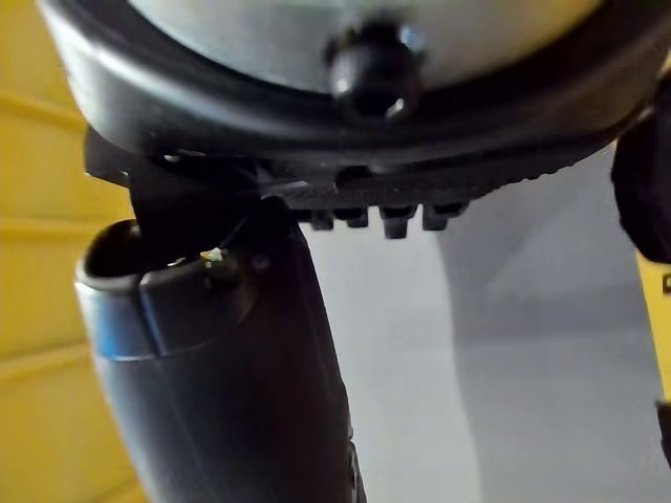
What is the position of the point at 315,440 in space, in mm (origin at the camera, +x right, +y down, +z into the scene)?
(-6, 44, 75)

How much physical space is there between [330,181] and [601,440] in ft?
0.70

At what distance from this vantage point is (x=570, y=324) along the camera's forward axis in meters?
0.18

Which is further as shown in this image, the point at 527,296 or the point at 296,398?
the point at 527,296

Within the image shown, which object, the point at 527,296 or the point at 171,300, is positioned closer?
the point at 171,300

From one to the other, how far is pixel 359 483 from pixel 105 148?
0.13 m

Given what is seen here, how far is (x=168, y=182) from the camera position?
62mm

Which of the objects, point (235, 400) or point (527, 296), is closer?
point (235, 400)

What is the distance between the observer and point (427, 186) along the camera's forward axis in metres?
0.07

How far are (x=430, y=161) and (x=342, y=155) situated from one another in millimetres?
17

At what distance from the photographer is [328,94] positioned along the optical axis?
0.06 meters

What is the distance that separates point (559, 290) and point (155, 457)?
0.20m

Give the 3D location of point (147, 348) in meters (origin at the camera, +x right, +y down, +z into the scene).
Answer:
(-0.031, 0.015, 0.051)

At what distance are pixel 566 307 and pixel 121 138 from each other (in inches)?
8.25

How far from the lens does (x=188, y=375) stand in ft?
0.17

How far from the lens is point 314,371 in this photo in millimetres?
65

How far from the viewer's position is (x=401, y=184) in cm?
6.6

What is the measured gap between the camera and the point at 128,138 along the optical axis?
0.06m

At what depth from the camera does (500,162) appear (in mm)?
62

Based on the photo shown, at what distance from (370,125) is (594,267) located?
0.18 meters

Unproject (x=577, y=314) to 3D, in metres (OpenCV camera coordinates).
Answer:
(0.129, 0.032, 0.174)
